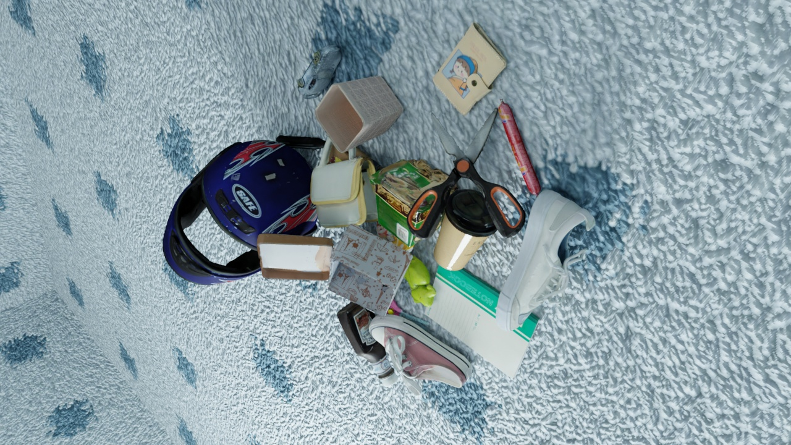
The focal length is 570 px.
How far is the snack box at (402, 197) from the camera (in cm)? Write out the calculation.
Edges: (422, 159), (386, 238)
Actual span ≈ 14.7 cm
Span in the image = √((422 - 386)² + (238 - 159)²) = 87 px
Distance = focal length · actual span / span in the image = 570 · 14.7 / 87 = 96.3 cm
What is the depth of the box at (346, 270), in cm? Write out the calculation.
Edges: (259, 235), (401, 281)
Actual span ≈ 27.3 cm
Span in the image = √((401 - 259)² + (281 - 235)²) = 149 px
Distance = focal length · actual span / span in the image = 570 · 27.3 / 149 = 104.4 cm
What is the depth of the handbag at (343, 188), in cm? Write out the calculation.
Edges: (329, 138), (328, 227)
Actual span ≈ 16.3 cm
Span in the image = √((329 - 328)² + (227 - 138)²) = 89 px
Distance = focal length · actual span / span in the image = 570 · 16.3 / 89 = 104.4 cm
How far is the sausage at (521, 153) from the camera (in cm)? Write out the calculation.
Edges: (501, 101), (536, 195)
Actual span ≈ 14.7 cm
Span in the image = √((536 - 501)² + (195 - 101)²) = 100 px
Distance = focal length · actual span / span in the image = 570 · 14.7 / 100 = 83.8 cm
